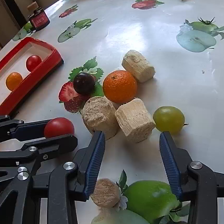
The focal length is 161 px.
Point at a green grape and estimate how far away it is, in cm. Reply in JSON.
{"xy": [168, 118], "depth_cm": 13.2}
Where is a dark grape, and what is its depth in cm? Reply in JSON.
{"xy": [84, 83], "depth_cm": 18.7}
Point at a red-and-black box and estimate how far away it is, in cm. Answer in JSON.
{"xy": [39, 19], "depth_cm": 39.8}
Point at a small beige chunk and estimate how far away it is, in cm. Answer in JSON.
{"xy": [105, 191], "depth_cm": 10.8}
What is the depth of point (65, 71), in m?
0.24
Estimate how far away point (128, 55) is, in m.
0.18
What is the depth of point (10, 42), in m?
0.40
